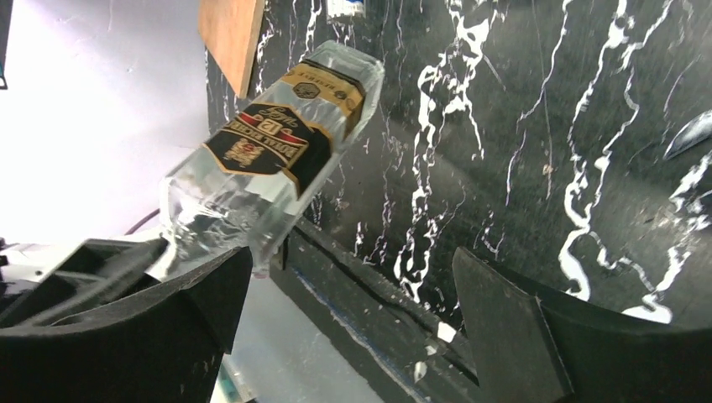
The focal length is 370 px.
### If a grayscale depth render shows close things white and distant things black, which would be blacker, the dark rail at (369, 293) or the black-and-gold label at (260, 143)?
The dark rail.

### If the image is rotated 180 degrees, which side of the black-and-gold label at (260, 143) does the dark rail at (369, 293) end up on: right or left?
Left.

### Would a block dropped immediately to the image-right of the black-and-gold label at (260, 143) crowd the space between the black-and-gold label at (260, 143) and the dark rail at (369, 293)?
Yes.

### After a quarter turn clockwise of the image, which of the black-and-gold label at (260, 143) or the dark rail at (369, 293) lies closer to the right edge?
The black-and-gold label.

